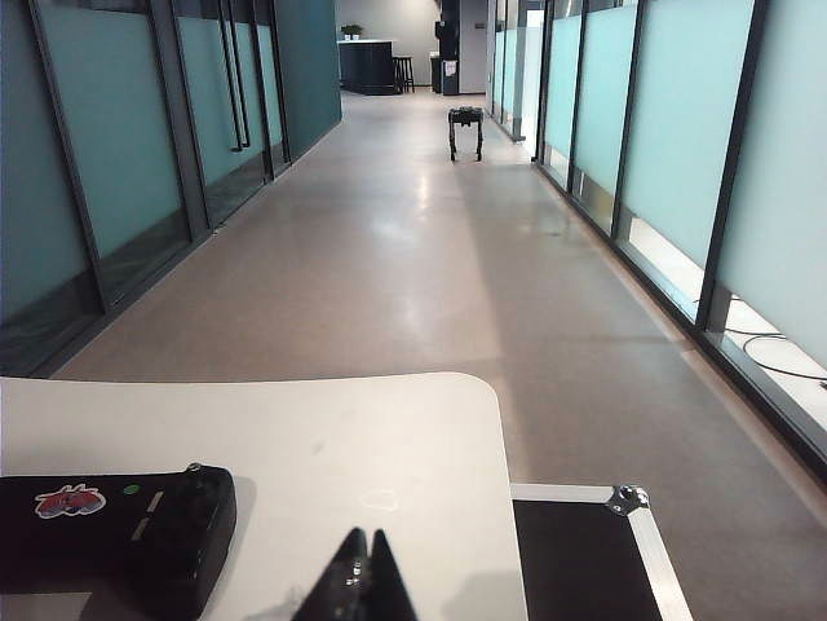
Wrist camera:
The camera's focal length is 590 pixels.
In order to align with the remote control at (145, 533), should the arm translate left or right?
left
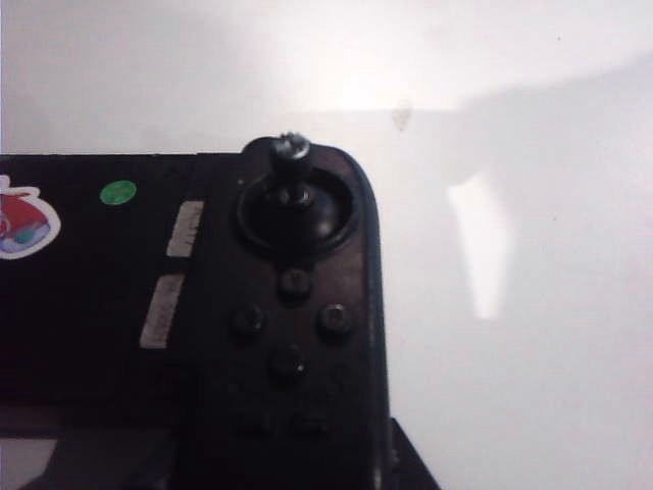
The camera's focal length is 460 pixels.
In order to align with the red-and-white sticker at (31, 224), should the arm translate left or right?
left
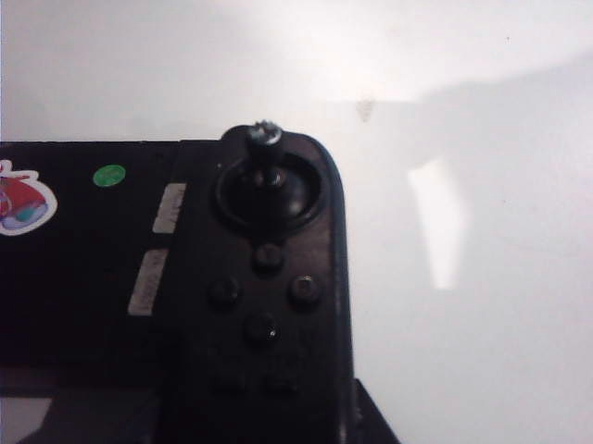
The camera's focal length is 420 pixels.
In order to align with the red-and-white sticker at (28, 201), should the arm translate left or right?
left
